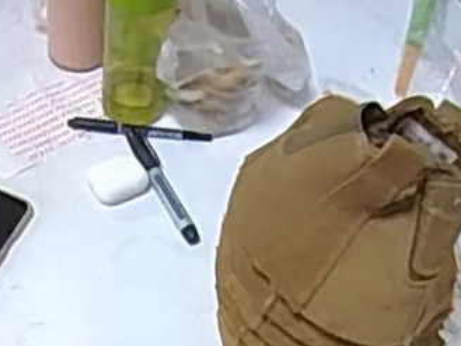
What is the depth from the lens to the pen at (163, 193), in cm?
85.6
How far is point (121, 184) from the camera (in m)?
0.843
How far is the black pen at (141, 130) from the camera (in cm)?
89.9
